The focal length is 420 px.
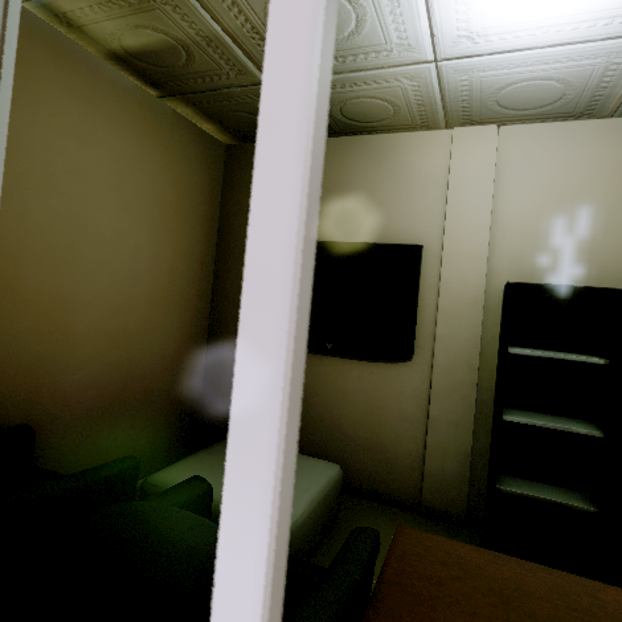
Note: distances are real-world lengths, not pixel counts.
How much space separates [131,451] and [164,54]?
104 inches

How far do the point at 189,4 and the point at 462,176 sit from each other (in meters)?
2.05

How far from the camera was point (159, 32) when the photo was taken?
7.06ft

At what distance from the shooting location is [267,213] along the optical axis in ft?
1.23

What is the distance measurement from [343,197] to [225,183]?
113 centimetres

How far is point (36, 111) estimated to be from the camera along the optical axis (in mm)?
2131

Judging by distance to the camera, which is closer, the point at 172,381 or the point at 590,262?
the point at 590,262

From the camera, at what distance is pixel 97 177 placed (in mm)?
2529

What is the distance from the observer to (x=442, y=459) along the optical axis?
121 inches

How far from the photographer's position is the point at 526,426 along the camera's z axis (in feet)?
9.40

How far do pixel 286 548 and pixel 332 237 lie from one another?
3095 mm

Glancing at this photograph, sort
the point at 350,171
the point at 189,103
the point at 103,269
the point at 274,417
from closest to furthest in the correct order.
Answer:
the point at 274,417
the point at 103,269
the point at 189,103
the point at 350,171

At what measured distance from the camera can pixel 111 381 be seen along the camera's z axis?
9.26ft

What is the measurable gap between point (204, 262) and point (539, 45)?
2.74m

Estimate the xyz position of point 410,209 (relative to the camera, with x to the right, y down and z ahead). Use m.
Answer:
(0.74, -0.77, 3.18)

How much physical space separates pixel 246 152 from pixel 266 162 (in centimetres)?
359

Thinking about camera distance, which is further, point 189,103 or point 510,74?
point 189,103

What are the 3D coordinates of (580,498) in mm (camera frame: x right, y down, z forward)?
(1566, 1086, 2592)

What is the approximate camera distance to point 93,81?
7.95 feet

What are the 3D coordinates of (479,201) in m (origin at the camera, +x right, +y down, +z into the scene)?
(1.18, -0.77, 2.99)

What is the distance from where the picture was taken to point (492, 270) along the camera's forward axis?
9.77 feet

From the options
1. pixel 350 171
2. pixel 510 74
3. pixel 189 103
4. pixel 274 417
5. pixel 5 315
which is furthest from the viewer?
pixel 350 171
